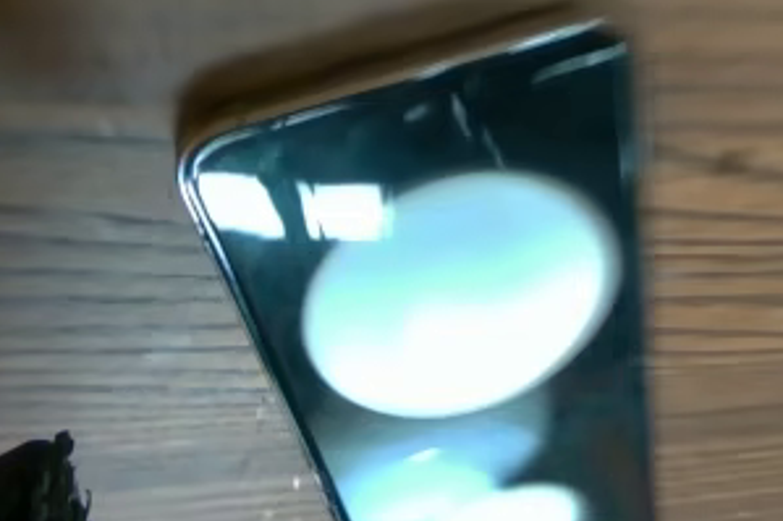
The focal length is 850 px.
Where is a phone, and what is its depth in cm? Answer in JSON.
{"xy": [415, 192], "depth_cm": 13.7}
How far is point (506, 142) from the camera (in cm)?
13.7
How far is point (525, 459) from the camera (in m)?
0.18
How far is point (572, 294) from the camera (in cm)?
16.1
